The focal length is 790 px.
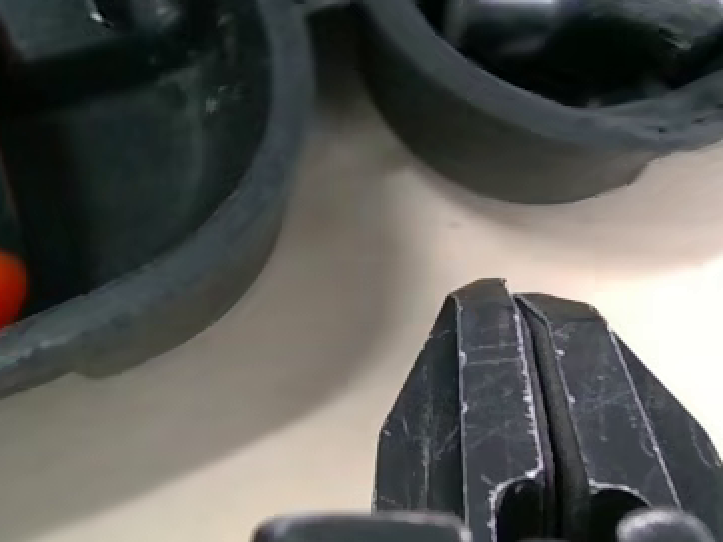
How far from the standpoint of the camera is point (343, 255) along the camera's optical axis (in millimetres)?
112

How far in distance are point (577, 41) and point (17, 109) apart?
0.08 metres

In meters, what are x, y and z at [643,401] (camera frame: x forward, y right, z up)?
(0.070, 0.026, -0.012)

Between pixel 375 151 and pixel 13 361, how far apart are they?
0.06 metres

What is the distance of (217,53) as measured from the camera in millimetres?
106

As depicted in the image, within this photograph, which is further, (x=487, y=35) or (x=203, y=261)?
(x=487, y=35)

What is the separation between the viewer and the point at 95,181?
0.360ft

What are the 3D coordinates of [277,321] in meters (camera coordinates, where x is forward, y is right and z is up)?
(0.108, -0.011, -0.007)

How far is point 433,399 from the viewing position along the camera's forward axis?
0.07 metres

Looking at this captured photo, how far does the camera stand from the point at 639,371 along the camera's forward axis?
0.246 feet

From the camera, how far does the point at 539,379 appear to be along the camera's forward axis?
7.6cm

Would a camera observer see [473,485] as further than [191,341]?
No

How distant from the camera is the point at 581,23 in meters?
0.11

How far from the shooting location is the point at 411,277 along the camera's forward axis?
11.2 cm

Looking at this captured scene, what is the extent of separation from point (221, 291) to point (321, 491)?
2.8cm

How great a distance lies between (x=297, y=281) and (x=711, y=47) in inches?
2.71

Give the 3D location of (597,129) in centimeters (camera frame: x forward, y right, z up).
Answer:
(9.5, 2.9, 1.8)

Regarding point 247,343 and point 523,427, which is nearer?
point 523,427

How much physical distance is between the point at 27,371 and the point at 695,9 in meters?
0.10

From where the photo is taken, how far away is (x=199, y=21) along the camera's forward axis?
10.7 centimetres
